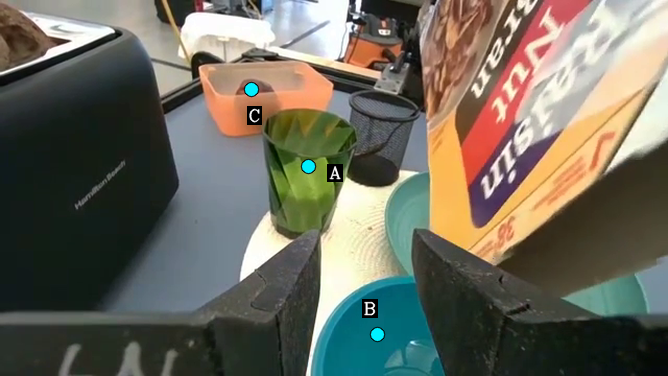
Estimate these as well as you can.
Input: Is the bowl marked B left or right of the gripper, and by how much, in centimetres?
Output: right by 2.0 centimetres
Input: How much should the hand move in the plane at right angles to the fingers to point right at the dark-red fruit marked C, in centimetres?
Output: left by 13.9 centimetres, then up by 2.7 centimetres
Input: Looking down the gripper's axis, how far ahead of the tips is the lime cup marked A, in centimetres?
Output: around 18.7 centimetres
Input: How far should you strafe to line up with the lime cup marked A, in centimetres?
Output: left by 3.5 centimetres
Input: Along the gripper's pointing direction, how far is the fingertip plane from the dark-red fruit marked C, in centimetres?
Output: around 42.5 centimetres
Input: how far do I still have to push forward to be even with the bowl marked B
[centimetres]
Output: around 10.8 centimetres
